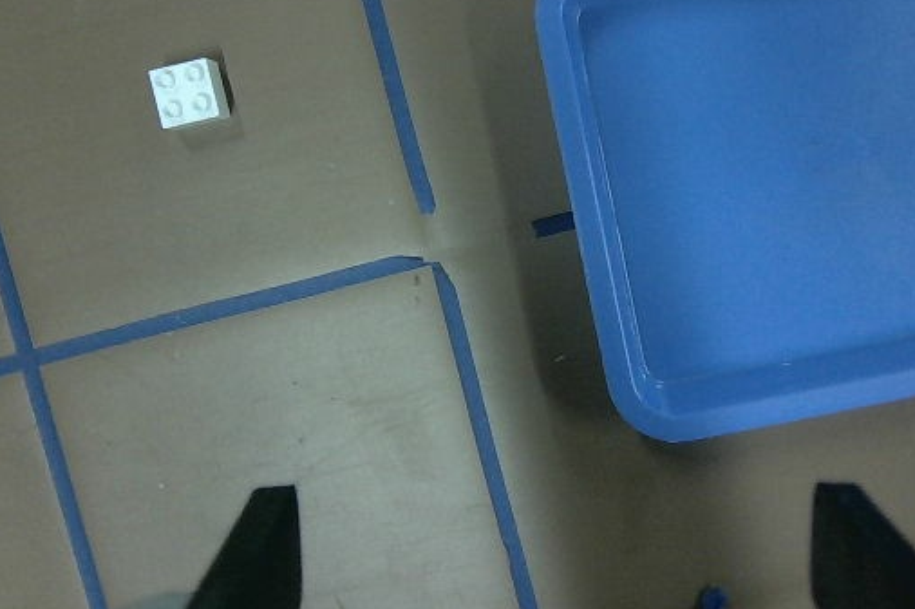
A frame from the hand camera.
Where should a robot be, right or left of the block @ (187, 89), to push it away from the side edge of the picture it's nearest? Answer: Left.
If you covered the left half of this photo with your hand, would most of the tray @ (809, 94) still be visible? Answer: Yes.
